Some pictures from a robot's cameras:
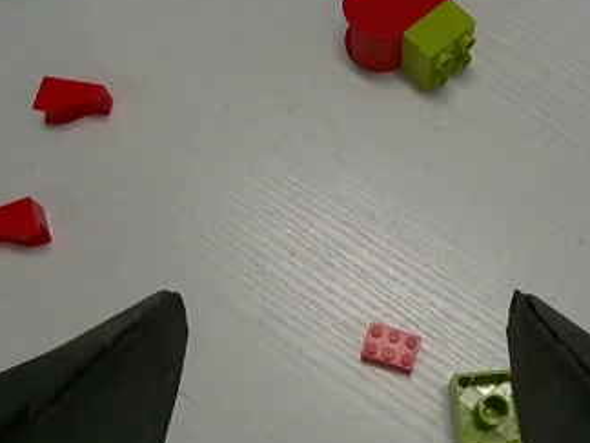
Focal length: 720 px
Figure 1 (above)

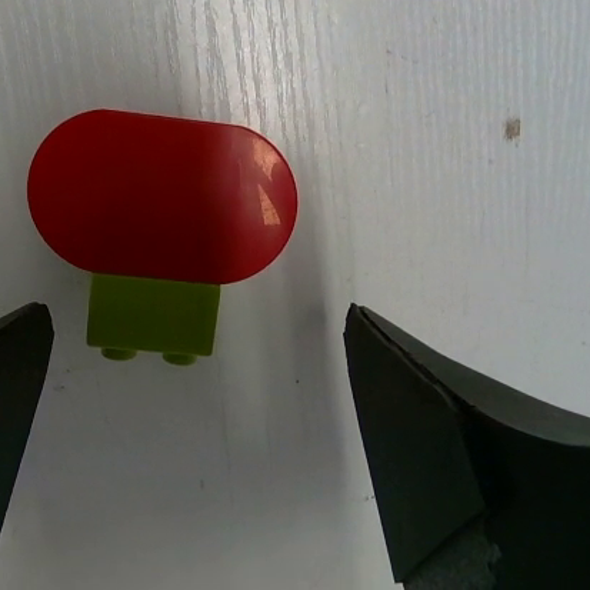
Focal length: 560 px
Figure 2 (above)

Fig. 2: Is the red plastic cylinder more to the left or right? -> left
